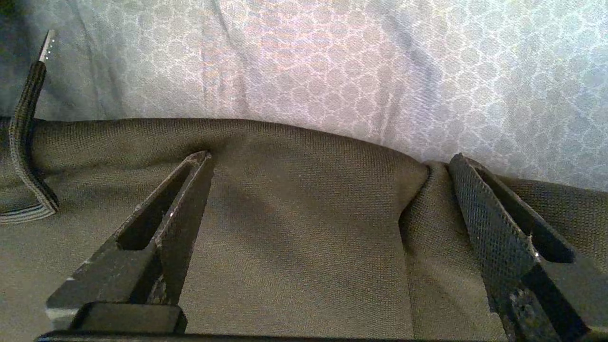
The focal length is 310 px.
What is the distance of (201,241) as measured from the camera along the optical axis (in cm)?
14.0

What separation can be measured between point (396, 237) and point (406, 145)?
39 millimetres

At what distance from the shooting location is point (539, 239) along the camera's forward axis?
0.257 ft

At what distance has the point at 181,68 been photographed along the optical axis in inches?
5.09

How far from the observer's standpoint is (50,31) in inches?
5.13

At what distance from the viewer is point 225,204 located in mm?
135

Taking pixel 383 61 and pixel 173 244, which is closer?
pixel 173 244

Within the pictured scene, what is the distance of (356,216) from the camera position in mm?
124

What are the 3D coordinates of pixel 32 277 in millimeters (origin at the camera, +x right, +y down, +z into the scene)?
(-134, 51, 148)

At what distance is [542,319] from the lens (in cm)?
6.8

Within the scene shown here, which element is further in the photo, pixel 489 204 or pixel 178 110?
pixel 178 110

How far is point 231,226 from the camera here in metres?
0.137

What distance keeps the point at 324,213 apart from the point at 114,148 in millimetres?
87

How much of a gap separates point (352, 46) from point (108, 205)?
0.415ft

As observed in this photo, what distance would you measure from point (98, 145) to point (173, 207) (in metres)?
0.057

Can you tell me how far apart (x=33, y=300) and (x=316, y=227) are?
14.8 cm

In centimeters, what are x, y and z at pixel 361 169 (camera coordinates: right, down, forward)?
(2.2, -0.1, 12.1)

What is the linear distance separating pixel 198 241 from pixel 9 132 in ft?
0.260

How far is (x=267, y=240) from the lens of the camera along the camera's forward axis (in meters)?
0.135

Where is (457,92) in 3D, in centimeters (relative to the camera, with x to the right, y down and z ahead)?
(6.2, -3.2, 12.3)

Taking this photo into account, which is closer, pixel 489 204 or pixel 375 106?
pixel 489 204
